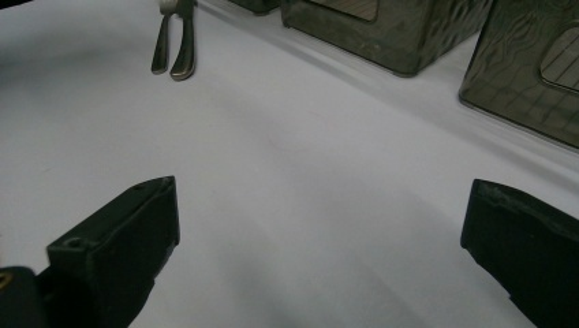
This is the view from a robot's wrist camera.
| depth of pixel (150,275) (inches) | 2.7 |
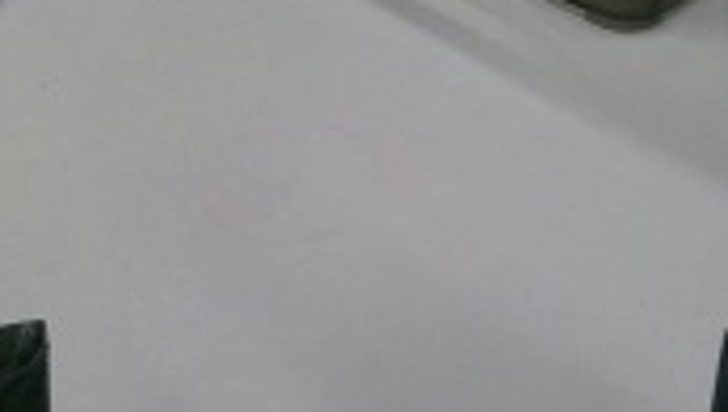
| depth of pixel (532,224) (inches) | 7.3 |
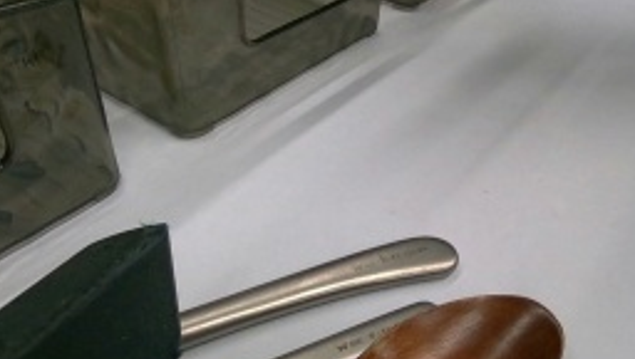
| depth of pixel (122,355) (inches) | 2.9 |
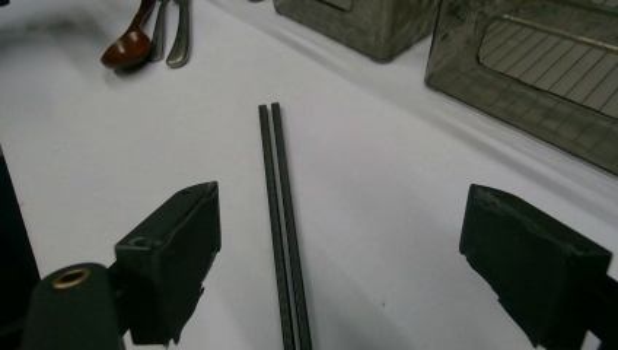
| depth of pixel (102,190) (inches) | 8.0 |
